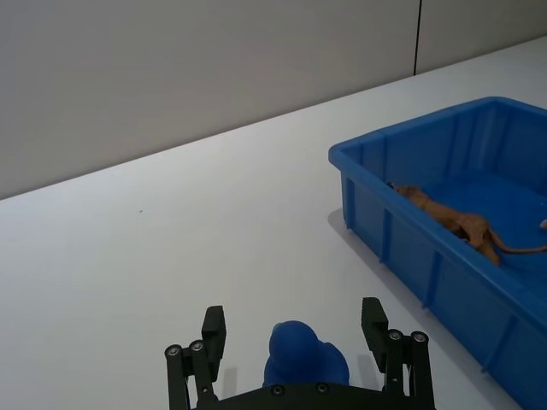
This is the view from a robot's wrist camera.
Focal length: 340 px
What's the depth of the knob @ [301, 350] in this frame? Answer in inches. It's roughly 6.0 inches from the lens.
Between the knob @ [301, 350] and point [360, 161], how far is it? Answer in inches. It comes to 6.1 inches.
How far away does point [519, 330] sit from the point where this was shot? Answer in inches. Approximately 5.7 inches.
